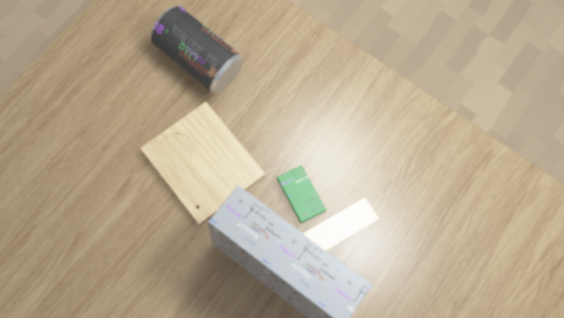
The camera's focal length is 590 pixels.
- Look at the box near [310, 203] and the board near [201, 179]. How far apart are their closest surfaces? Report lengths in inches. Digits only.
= 0.6
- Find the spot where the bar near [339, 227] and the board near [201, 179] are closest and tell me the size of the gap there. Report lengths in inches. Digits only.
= 3.6
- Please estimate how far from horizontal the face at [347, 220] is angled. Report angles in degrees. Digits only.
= 0
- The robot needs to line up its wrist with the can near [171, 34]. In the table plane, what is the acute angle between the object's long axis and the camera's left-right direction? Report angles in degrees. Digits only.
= 40
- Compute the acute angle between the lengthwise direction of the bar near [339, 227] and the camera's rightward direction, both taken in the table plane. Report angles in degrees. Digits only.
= 31
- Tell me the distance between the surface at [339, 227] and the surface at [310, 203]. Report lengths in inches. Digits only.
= 1.9
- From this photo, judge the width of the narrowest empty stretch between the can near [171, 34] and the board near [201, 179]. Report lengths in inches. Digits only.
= 0.6
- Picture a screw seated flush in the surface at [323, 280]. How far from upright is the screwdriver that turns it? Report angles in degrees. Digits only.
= 0
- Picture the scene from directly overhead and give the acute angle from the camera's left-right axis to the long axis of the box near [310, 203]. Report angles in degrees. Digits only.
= 62
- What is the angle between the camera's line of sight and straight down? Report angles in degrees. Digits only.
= 19
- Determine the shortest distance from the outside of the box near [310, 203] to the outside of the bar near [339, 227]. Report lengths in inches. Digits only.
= 0.4
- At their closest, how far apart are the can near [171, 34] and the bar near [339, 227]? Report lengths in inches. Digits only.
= 8.9
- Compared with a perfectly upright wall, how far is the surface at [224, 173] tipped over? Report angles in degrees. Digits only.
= 90
